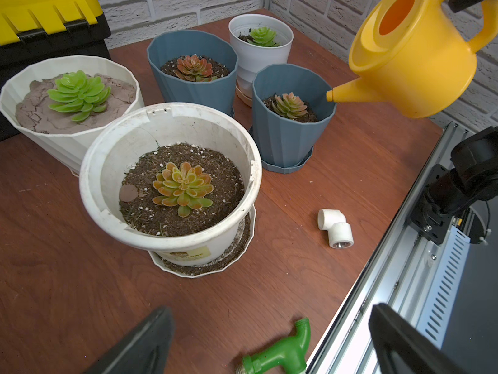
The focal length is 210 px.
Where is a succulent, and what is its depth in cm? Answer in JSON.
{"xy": [81, 94], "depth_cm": 25.3}
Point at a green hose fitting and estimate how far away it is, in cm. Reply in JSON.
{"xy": [287, 352], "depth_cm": 25.0}
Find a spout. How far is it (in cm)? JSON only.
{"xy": [355, 91], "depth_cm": 28.2}
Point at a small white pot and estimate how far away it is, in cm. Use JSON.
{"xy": [256, 56], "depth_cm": 40.6}
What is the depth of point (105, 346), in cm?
24.1
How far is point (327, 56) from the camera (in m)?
0.67
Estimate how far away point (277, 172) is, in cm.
40.3
